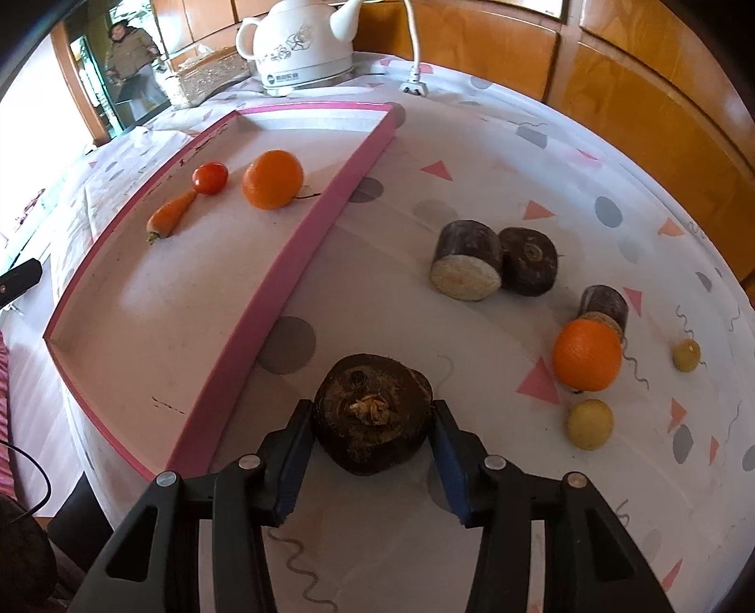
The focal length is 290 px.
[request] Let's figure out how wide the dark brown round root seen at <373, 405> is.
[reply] 4.3 cm
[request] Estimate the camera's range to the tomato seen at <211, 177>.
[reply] 17.6 cm
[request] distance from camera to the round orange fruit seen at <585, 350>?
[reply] 10.6 cm
